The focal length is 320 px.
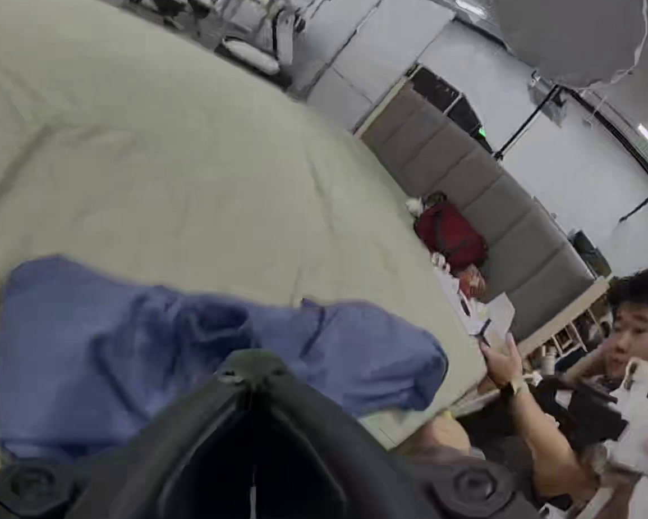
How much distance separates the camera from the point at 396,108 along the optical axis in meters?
1.336

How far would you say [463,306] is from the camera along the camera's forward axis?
2.732 feet

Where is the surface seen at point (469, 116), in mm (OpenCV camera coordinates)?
(2185, -1920, 4030)

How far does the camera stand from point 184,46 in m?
0.728

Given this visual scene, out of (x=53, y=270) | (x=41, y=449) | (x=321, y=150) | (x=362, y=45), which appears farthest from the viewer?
(x=362, y=45)

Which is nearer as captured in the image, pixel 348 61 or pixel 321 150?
pixel 321 150

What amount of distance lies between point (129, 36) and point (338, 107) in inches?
109.50

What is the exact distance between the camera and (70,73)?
0.973ft

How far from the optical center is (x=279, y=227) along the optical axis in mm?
433

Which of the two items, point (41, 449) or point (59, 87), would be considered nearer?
point (41, 449)

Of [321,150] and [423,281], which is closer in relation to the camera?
[423,281]

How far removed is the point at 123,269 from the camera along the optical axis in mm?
219

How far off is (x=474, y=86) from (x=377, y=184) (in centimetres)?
697.9

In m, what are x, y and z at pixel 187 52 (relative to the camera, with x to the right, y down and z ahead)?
(-0.364, -0.579, 0.703)

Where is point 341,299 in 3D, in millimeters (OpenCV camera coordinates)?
(24, 54, 433)

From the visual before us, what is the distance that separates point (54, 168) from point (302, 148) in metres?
0.608

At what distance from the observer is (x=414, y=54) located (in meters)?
2.448

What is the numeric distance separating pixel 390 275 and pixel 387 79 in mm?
2669

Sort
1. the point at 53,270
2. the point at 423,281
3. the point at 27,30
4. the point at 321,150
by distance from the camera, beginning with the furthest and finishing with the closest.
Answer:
the point at 321,150 > the point at 423,281 > the point at 27,30 > the point at 53,270

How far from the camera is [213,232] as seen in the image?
0.329 meters

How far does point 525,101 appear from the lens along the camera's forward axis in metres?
5.390

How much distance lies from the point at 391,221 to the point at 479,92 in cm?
703.7

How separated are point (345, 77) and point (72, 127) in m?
3.294
